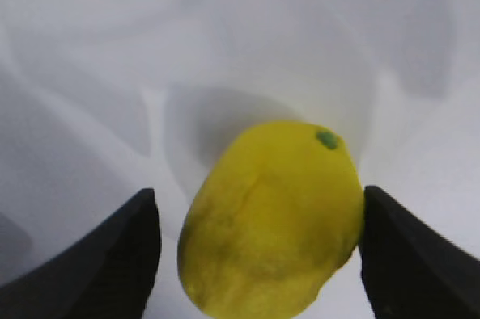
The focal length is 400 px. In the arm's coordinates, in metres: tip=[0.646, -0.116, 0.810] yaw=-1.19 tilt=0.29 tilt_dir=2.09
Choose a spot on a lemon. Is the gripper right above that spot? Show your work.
Lemon: at (273, 222)
Spot straight below the gripper: (256, 214)
Error right in the picture ≈ 0.009 m
Error up in the picture ≈ 0.015 m, ignoring height (the point only appears below the landing spot because of the viewpoint)
Picture right, in the arm's axes = (cos(yaw), sin(yaw)) = (cos(-1.19), sin(-1.19)) = (0.372, -0.928)
Picture up, in the arm's axes = (-sin(yaw), cos(yaw)) = (0.928, 0.372)
Move = error right × picture right + error up × picture up = 0.009 × (0.372, -0.928) + 0.015 × (0.928, 0.372) = (0.017, -0.003) m
New position = tip + move = (0.646, -0.116) + (0.017, -0.003) = (0.663, -0.119) m
Length of the move = √(0.017² + (-0.003)²) = 0.017 m
Lined up (within 0.02 m)? 0.017 < 0.02, so yes
